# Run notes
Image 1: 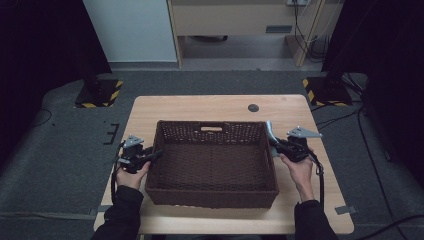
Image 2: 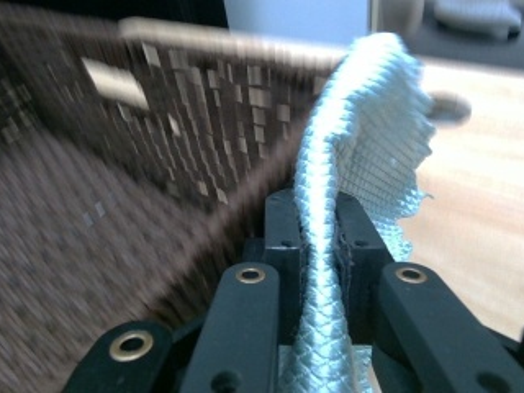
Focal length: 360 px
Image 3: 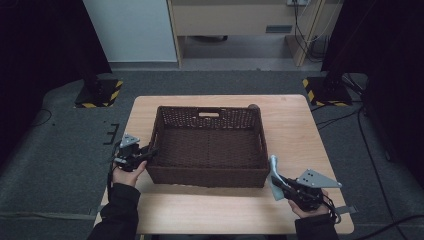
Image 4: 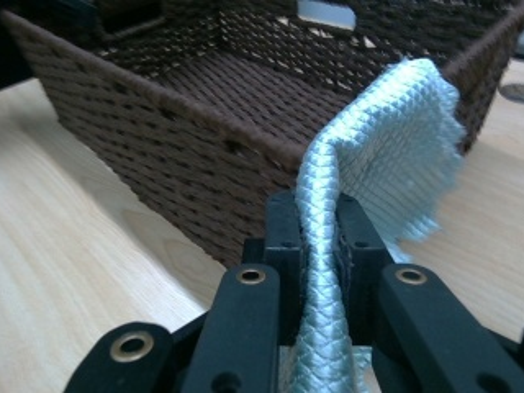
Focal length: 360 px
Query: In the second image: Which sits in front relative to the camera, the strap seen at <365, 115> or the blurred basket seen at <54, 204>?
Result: the strap
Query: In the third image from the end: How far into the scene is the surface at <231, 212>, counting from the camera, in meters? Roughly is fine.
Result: 0.11 m
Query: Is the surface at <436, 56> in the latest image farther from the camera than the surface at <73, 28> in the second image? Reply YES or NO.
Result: YES
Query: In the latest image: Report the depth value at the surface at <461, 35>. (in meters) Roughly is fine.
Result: 0.29 m
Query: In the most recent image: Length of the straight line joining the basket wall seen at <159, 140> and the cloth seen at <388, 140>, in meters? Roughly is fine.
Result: 0.14 m
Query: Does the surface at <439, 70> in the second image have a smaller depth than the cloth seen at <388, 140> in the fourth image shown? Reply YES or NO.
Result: NO
